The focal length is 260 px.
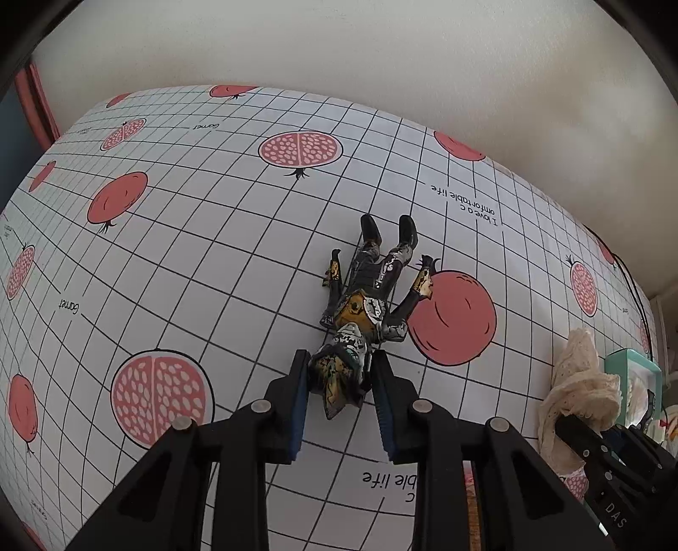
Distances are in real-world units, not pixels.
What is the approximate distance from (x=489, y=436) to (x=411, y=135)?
0.27 metres

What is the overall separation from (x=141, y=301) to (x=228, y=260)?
0.209 feet

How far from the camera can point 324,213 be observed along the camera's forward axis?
0.560ft

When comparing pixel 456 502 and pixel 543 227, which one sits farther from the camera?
pixel 543 227

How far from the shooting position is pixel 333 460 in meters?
0.11

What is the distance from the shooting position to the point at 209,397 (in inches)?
4.54

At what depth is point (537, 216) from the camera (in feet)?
0.70

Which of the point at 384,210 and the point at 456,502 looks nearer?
the point at 456,502

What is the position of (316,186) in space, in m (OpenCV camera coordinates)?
(-0.015, -0.078, 0.181)

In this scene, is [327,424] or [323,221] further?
[323,221]

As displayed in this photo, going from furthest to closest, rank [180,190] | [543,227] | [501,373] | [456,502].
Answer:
[543,227] → [180,190] → [501,373] → [456,502]

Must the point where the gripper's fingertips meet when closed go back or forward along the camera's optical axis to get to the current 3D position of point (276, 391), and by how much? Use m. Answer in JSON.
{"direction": "back", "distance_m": 0.043}

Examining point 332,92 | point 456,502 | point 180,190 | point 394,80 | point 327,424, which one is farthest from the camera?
point 332,92

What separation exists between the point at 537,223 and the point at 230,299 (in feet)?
0.97

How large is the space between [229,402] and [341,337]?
0.07 meters

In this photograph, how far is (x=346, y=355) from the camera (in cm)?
10.1

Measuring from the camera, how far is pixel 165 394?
111mm

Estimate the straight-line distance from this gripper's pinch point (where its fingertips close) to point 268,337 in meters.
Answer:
0.04

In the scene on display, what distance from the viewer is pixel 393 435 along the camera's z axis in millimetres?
70

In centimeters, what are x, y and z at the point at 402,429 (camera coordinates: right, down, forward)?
(2.0, 4.2, 7.1)

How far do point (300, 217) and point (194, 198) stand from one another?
85 mm

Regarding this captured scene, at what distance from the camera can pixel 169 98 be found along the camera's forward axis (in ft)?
0.77

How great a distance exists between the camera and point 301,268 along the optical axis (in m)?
0.15

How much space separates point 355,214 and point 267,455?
153mm

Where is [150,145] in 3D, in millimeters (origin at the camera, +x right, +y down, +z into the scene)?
(-197, -155, 189)

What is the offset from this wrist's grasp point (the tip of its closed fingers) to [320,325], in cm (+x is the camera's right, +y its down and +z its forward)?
(-0.9, -1.7, 0.9)

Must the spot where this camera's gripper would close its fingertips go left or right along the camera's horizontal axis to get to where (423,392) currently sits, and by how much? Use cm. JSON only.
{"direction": "right", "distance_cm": 4.8}
